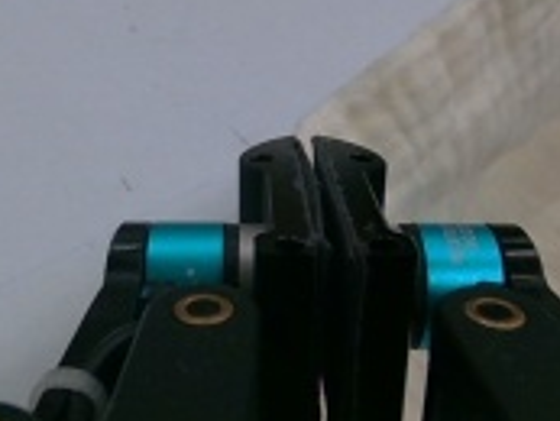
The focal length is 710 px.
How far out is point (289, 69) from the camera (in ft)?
0.841

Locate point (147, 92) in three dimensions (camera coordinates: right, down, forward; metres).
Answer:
(-0.045, -0.040, 0.233)

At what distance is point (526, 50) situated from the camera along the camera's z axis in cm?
19.9

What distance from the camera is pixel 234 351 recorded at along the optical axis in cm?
6.7

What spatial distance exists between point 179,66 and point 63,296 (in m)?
0.098

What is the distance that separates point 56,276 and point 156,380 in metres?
0.133

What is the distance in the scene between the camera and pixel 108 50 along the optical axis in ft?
0.791

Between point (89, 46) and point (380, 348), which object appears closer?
point (380, 348)

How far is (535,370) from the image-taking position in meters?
0.066

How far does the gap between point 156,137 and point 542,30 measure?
11.9 cm

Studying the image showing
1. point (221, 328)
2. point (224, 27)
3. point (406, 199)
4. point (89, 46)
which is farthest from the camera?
point (224, 27)

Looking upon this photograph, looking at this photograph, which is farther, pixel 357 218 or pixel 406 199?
pixel 406 199

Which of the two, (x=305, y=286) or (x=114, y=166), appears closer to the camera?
(x=305, y=286)

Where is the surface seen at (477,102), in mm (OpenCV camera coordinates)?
(52, -29, 189)

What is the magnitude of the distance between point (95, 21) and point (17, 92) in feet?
0.149

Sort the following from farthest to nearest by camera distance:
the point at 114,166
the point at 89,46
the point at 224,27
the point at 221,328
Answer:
the point at 224,27
the point at 89,46
the point at 114,166
the point at 221,328

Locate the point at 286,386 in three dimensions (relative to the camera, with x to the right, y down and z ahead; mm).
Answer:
(1, 21, 84)

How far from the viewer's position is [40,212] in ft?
0.645

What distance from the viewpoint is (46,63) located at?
231 millimetres

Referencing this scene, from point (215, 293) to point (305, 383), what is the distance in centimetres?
1.7

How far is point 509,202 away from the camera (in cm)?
23.9

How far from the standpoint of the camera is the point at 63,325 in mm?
179
